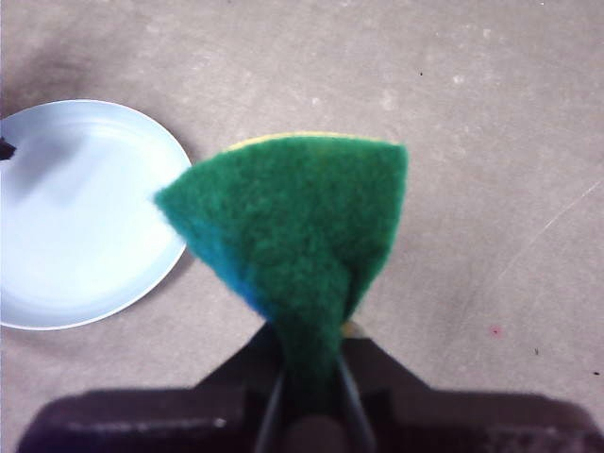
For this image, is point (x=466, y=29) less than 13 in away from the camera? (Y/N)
N

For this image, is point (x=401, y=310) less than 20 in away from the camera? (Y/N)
Y

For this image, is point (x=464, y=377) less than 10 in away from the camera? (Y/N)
N

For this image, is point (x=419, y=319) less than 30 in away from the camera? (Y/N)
Y

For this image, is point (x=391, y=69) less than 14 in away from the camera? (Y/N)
N

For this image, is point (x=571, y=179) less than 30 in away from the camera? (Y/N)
Y

